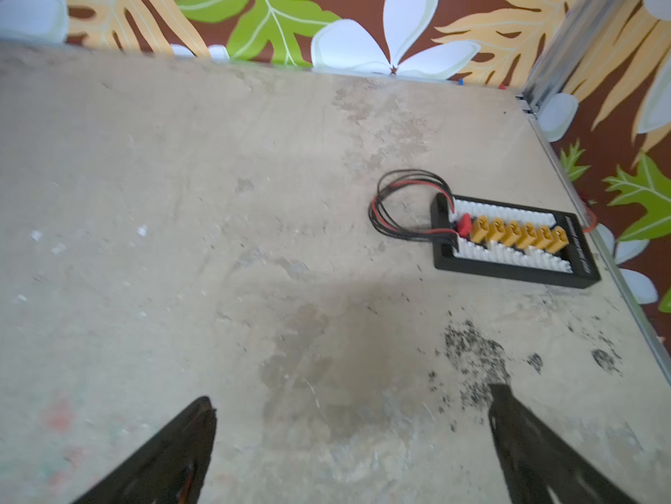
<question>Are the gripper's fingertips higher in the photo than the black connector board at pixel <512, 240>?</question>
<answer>No.</answer>
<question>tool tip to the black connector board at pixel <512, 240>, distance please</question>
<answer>Straight-line range from the fingertips to the black connector board at pixel <512, 240>: 21.1 centimetres.</answer>
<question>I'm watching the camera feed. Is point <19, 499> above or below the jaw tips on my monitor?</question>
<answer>In the picture, point <19, 499> is below the jaw tips.</answer>
